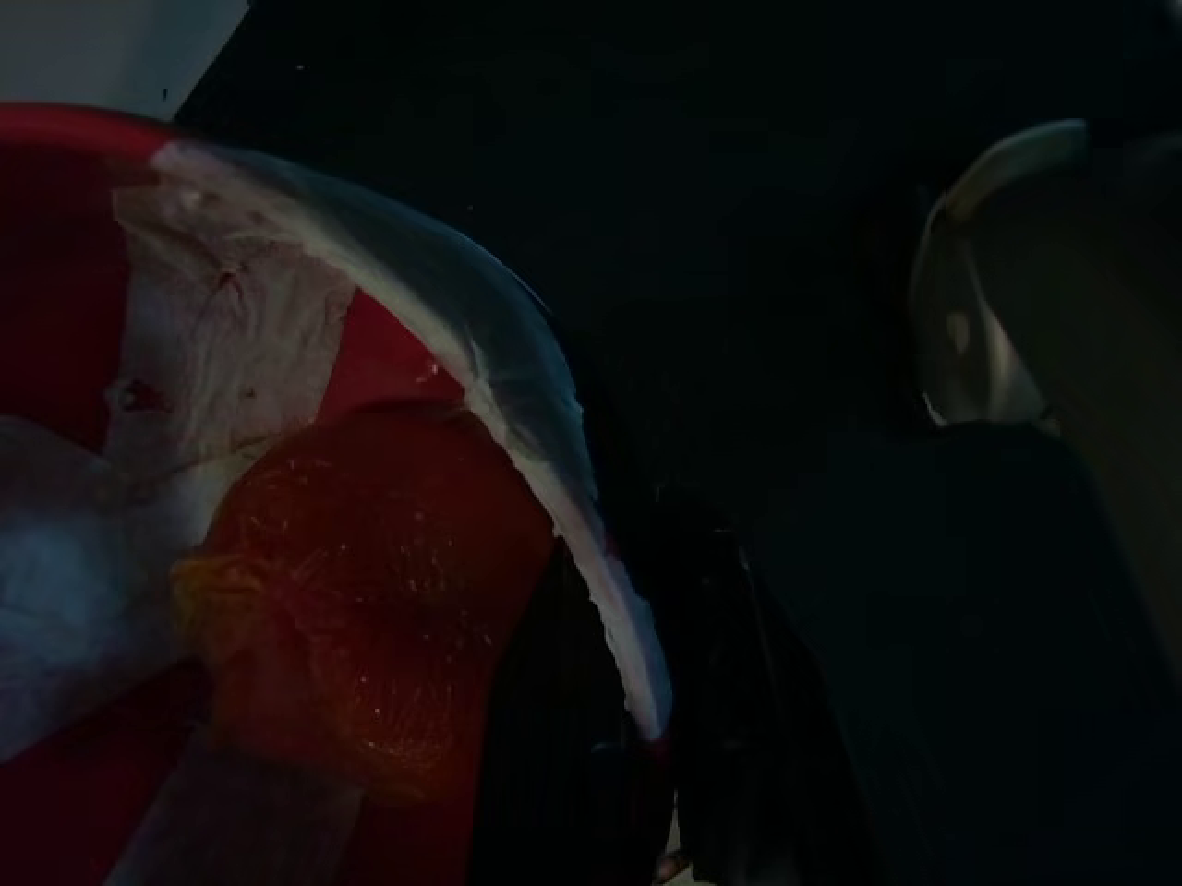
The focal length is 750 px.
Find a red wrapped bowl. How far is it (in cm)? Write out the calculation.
Position in the image: (279, 556)
Edge pixels: (297, 763), (414, 405)
Apparent size = sqrt((414 - 297)^2 + (763 - 405)^2) = 377 px
Physical size ≈ 5.7 cm
Depth = focal length * physical size / apparent size = 750 * 5.7 / 377 = 11.3 cm
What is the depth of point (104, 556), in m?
0.128
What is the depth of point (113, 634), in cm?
12.8
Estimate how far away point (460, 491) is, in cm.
10.3
